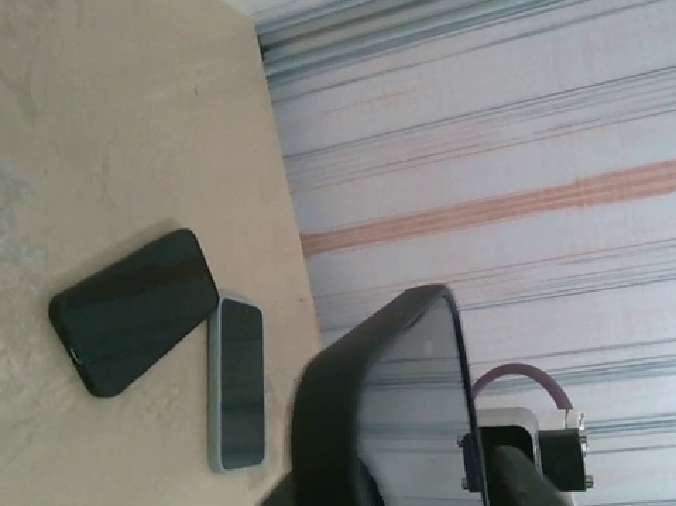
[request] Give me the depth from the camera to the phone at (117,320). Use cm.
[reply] 36.3 centimeters.
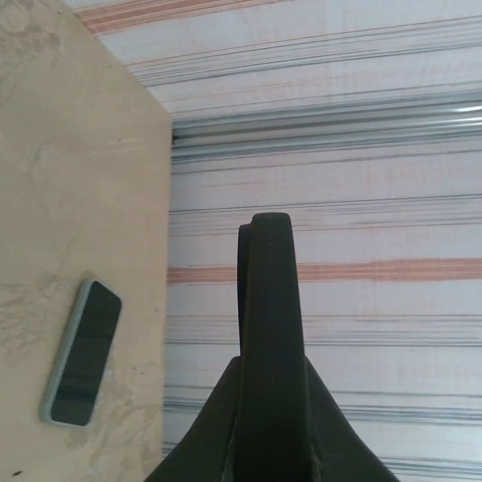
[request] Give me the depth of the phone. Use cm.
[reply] 39.1 centimeters.
